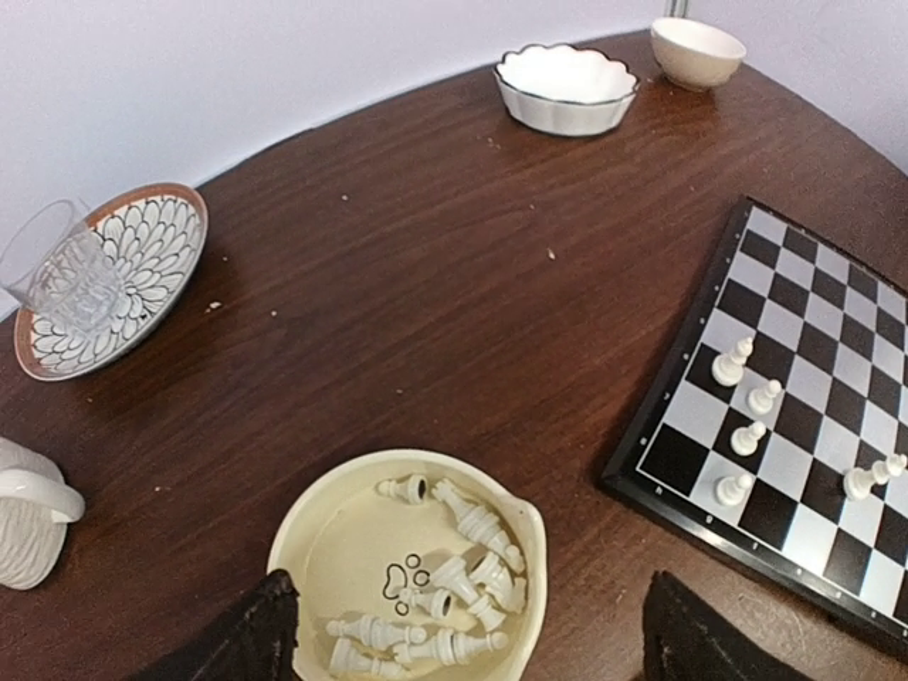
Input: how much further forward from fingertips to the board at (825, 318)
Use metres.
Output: ~0.199 m
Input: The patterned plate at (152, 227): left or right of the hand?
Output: Left
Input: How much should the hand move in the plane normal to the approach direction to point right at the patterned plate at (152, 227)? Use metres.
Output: Left 0.292 m and up 0.043 m
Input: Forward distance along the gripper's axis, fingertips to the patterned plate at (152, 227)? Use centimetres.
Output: ~31.2 cm
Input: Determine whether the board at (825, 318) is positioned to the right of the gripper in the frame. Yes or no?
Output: Yes
